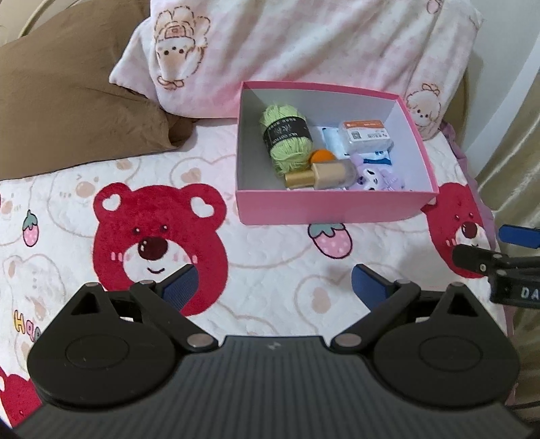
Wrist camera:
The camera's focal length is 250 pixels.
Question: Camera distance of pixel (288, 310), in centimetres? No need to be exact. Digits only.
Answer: 32

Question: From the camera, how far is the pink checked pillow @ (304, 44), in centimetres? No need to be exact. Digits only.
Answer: 33

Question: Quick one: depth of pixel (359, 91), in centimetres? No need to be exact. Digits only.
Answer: 38

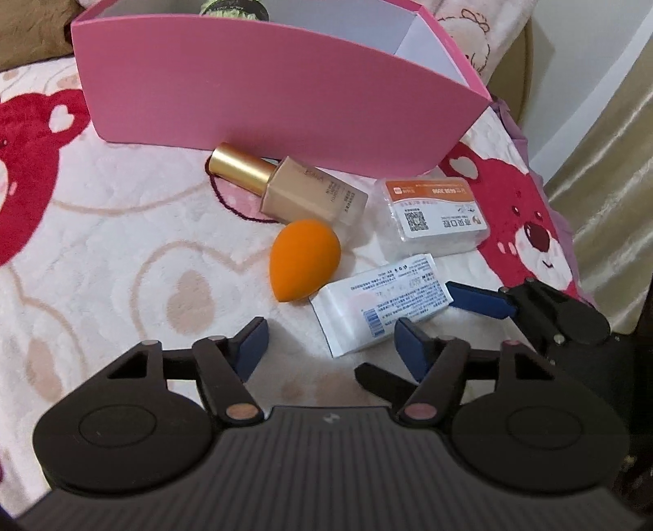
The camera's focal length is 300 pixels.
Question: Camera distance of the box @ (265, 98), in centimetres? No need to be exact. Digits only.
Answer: 17

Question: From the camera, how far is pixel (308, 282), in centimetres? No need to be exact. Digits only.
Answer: 16

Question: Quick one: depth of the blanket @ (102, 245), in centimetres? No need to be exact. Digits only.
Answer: 15

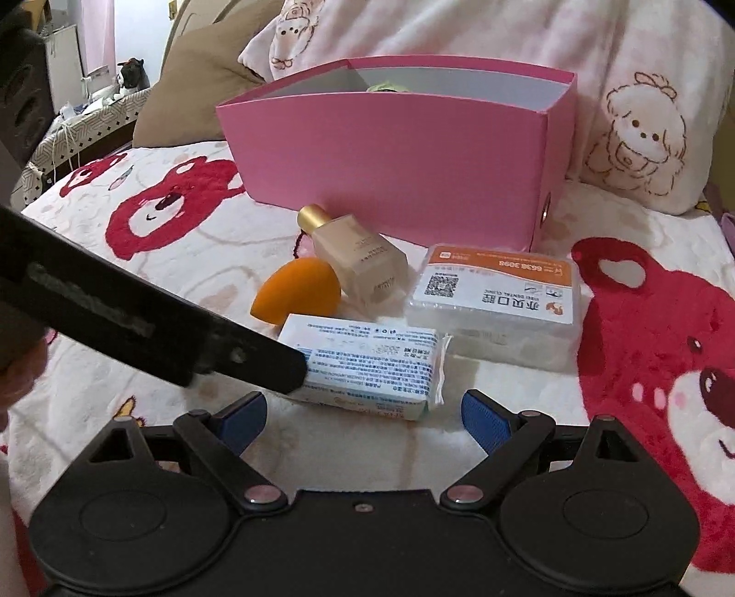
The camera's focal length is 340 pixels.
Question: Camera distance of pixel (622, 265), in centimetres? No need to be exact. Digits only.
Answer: 19

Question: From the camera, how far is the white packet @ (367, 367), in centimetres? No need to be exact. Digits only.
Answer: 15

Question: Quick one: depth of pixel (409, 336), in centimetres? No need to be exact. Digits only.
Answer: 16

